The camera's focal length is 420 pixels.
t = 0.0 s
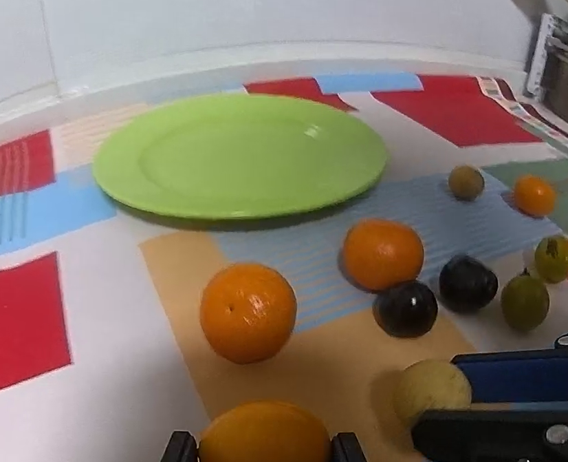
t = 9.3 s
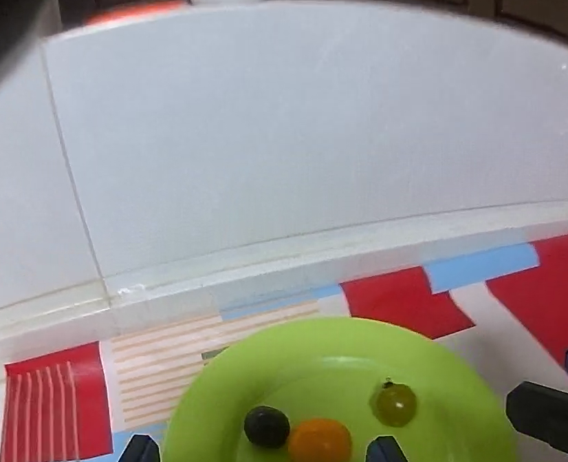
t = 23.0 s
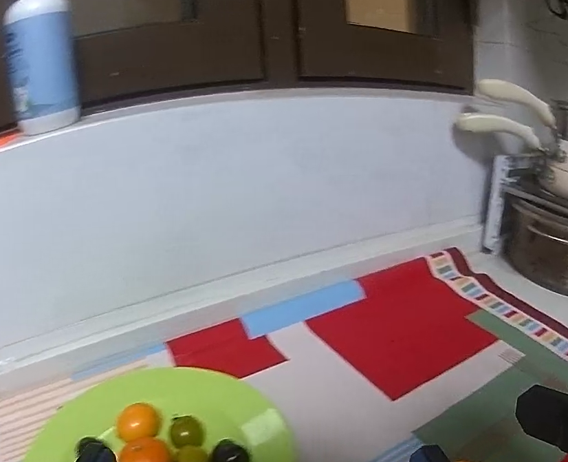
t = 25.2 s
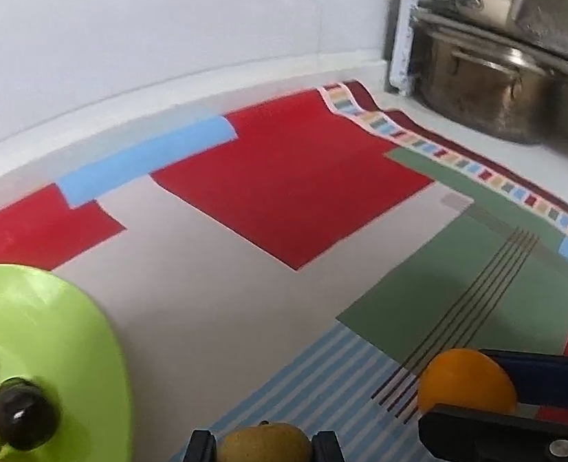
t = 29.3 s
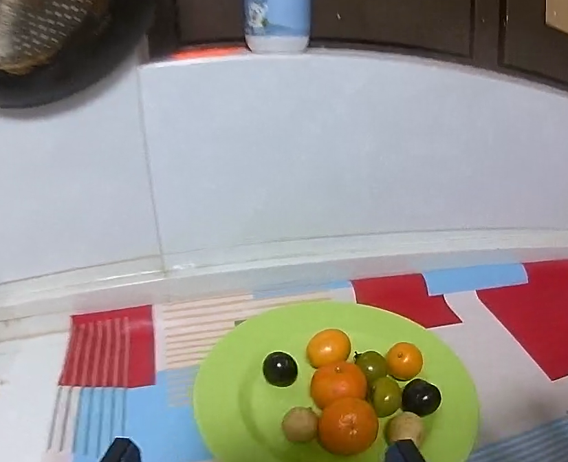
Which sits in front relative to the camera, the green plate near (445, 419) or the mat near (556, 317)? the green plate
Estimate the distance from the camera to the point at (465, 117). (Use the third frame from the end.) 21.0 inches
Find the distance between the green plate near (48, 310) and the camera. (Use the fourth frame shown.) 7.0 inches
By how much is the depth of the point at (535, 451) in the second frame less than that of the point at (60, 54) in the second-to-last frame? 1.4 inches
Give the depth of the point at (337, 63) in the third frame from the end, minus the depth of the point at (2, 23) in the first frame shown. 8.4 inches
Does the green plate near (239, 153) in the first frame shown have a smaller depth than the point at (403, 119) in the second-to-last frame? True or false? true
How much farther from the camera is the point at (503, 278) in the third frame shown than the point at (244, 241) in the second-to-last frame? 12.4 inches
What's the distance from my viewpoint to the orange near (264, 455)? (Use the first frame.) 3.8 inches
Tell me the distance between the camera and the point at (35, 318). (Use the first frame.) 7.4 inches
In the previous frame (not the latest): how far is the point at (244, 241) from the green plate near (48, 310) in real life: 4.7 inches
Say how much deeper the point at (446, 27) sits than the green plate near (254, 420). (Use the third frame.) 11.2 inches
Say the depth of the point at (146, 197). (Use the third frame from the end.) 15.0 inches
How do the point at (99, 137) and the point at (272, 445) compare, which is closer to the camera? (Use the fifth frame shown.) the point at (272, 445)
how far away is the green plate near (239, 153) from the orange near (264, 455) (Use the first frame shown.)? 10.3 inches
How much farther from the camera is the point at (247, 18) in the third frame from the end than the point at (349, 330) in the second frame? 5.5 inches
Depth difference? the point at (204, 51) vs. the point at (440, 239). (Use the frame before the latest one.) 3.2 inches
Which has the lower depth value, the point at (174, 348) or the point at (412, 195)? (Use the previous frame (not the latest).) the point at (174, 348)
